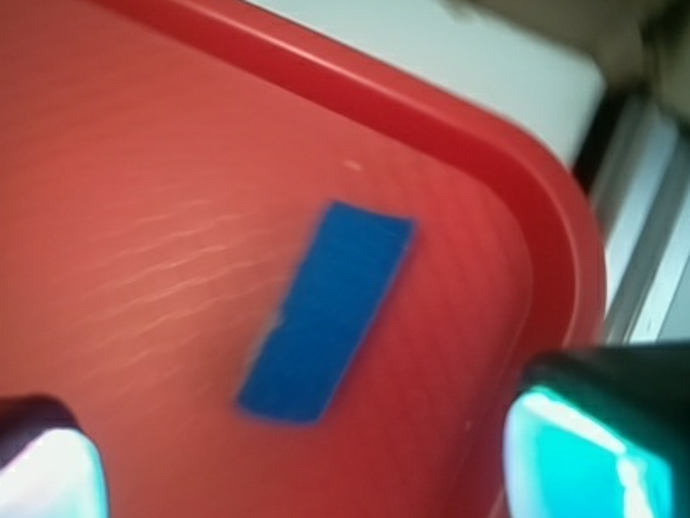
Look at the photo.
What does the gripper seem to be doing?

Possibly reaching to pick something up

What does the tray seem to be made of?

It seems to be made of plastic.

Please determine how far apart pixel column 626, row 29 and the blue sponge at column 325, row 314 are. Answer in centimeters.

13.0

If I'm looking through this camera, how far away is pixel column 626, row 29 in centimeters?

17.2

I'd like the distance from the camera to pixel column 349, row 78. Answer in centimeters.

17.0

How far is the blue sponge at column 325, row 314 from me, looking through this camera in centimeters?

17.3

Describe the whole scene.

A flat blue rectangular piece lies on a red tray with a raised, rounded rim. Two gripper fingers with shiny, pale blue-green surfaces show at the lower corners. Beyond the tray there is a white surface and some silvery metal-looking strips, all blurry.

